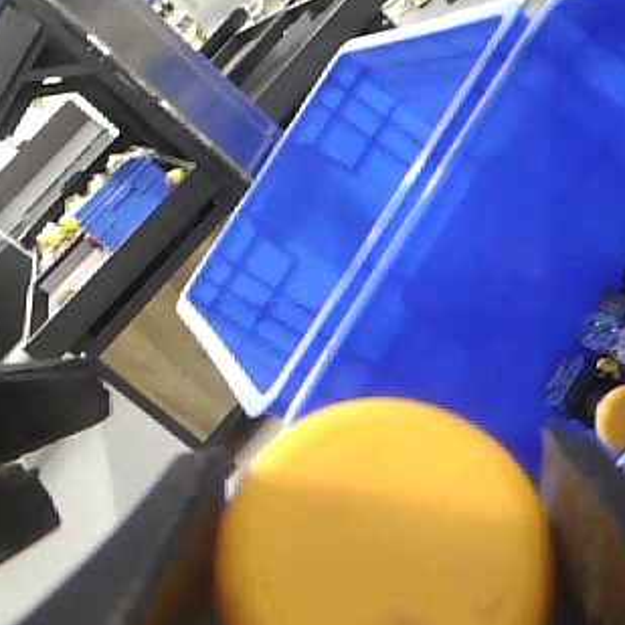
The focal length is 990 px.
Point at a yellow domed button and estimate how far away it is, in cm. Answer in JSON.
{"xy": [383, 581], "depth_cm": 10.3}
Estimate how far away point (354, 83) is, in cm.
103.0
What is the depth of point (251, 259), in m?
1.02
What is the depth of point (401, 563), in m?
0.10
